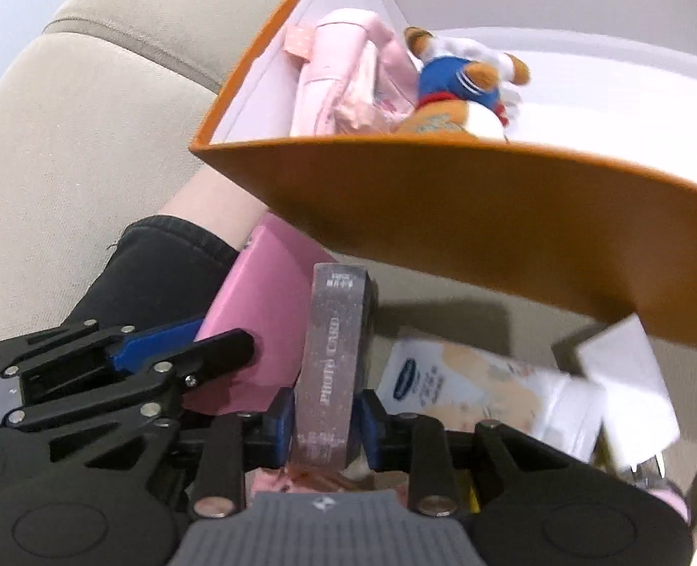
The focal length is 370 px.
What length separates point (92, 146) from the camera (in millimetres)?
247

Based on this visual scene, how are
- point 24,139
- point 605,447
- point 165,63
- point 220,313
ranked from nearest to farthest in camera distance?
1. point 605,447
2. point 220,313
3. point 24,139
4. point 165,63

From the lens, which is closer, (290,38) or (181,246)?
(290,38)

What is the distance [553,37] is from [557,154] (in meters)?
0.21

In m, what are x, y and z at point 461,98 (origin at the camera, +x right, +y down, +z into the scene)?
(0.056, -0.090, 0.163)

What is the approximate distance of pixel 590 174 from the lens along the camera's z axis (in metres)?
0.07

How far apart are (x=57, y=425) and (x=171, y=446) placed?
59mm

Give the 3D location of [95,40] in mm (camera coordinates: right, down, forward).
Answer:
(-227, -229, 234)

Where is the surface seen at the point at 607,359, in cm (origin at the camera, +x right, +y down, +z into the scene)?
(11.2, 3.1, 13.3)

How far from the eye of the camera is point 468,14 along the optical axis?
0.708 feet

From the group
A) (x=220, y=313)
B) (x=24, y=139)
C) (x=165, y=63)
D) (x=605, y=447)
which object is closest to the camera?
(x=605, y=447)

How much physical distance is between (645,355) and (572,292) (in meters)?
0.04

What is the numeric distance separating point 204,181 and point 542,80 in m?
0.24

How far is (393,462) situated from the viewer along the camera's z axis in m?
0.09

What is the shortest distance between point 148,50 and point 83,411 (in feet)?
1.06

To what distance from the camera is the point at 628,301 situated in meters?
0.12

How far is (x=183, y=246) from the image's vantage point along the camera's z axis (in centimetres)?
21.7

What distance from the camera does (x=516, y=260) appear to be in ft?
0.45

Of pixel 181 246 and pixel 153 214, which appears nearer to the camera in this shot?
pixel 181 246

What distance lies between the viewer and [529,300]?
167 mm

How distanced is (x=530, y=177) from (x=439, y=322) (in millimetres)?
114

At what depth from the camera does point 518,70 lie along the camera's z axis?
17.5cm

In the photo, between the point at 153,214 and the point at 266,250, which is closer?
the point at 266,250
